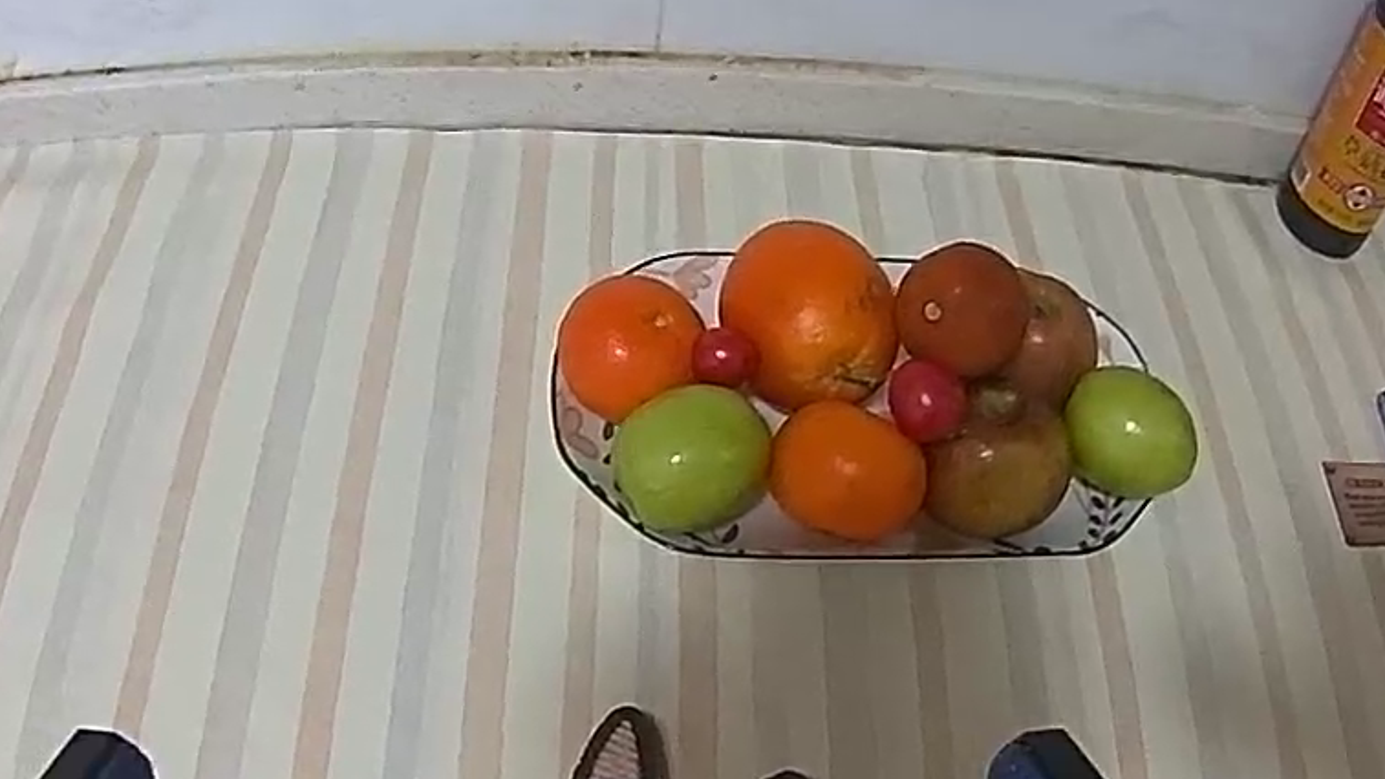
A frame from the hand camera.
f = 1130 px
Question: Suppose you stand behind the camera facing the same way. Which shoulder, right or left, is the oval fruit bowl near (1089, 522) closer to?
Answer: right

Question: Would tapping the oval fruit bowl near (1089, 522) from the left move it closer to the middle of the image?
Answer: no

